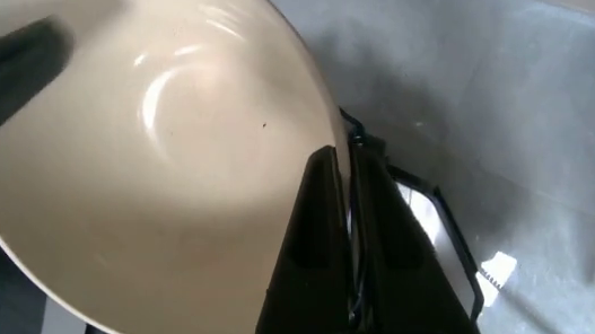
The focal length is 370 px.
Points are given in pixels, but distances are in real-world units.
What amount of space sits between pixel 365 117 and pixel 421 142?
0.332ft

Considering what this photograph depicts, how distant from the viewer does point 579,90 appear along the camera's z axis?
0.478m

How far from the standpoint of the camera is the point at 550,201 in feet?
1.697

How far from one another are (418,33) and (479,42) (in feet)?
0.287

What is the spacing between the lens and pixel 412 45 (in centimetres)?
55.4

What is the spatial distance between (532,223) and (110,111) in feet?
1.871

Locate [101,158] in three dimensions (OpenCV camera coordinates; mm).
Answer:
(-101, -4, 196)

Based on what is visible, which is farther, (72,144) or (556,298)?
(556,298)

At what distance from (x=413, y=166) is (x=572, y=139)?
0.222m

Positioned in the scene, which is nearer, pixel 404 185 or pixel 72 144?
pixel 72 144

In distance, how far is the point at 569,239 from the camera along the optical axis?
1.697 ft

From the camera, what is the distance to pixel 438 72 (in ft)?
1.794

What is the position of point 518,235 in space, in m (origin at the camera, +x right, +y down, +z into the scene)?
(0.334, 0.103, 0.542)

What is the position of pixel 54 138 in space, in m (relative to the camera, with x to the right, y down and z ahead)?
(-0.117, -0.014, 0.185)

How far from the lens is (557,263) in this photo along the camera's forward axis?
533 mm

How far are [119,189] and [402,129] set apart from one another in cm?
48.4

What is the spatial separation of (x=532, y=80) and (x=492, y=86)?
0.165 feet

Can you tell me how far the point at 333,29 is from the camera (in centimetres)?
60.1

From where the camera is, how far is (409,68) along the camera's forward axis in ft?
1.846

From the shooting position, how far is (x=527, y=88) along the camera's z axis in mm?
502

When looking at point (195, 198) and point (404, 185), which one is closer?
point (195, 198)
